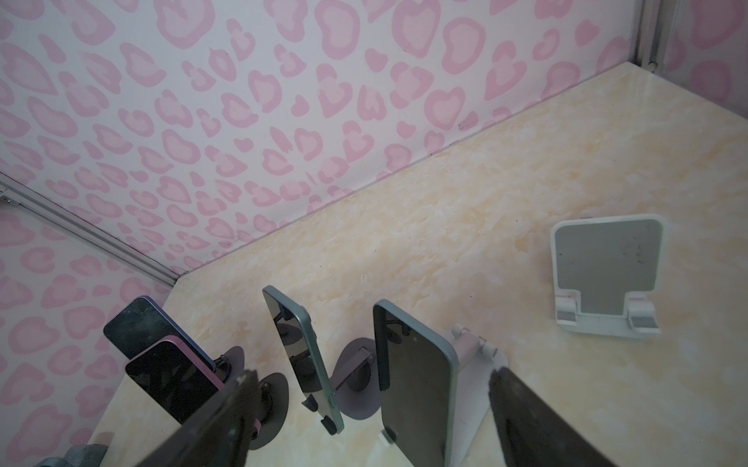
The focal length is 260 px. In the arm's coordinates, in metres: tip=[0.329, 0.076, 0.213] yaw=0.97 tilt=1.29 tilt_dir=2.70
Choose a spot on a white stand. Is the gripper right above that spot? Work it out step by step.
White stand: at (481, 359)
Spot straight below the gripper: (490, 453)
Gap right in the picture ~ 0.016 m, after correcting for the viewing angle (in raw pixels, the point is left of the landing spot)
Gap up in the picture ~ 0.068 m
Picture right, in the arm's axes = (cos(yaw), sin(yaw)) = (cos(0.97), sin(0.97)) = (0.565, 0.825)
Picture up, in the arm's axes = (-sin(yaw), cos(yaw)) = (-0.825, 0.565)
Move = gap right * picture right + gap up * picture up = 0.016 * (0.565, 0.825) + 0.068 * (-0.825, 0.565) = (-0.047, 0.052) m
New position = tip + move = (0.329, 0.076) + (-0.047, 0.052) = (0.282, 0.128) m
Distance to move = sqrt((-0.047)**2 + 0.052**2) = 0.070 m
Lined up (within 0.02 m)? 0.070 >= 0.02, so no
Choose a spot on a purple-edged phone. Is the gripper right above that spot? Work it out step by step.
Purple-edged phone: at (167, 370)
Spot straight below the gripper: (490, 453)
Gap right in the picture ~ -0.275 m
Gap up in the picture ~ 0.070 m
Picture right, in the arm's axes = (cos(yaw), sin(yaw)) = (cos(0.97), sin(0.97)) = (0.565, 0.825)
Picture up, in the arm's axes = (-sin(yaw), cos(yaw)) = (-0.825, 0.565)
Move = gap right * picture right + gap up * picture up = -0.275 * (0.565, 0.825) + 0.070 * (-0.825, 0.565) = (-0.213, -0.187) m
New position = tip + move = (0.329, 0.076) + (-0.213, -0.187) = (0.116, -0.111) m
Distance to move = sqrt((-0.213)**2 + (-0.187)**2) = 0.283 m
Lined up (within 0.02 m)? 0.283 >= 0.02, so no
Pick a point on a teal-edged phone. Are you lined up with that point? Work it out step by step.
Teal-edged phone: at (292, 320)
Spot straight below the gripper: (490, 453)
Gap right in the picture ~ -0.101 m
Gap up in the picture ~ 0.074 m
Picture right, in the arm's axes = (cos(yaw), sin(yaw)) = (cos(0.97), sin(0.97)) = (0.565, 0.825)
Picture up, in the arm's axes = (-sin(yaw), cos(yaw)) = (-0.825, 0.565)
Move = gap right * picture right + gap up * picture up = -0.101 * (0.565, 0.825) + 0.074 * (-0.825, 0.565) = (-0.118, -0.042) m
New position = tip + move = (0.329, 0.076) + (-0.118, -0.042) = (0.211, 0.034) m
Distance to move = sqrt((-0.118)**2 + (-0.042)**2) = 0.125 m
Lined up (within 0.02 m)? 0.125 >= 0.02, so no
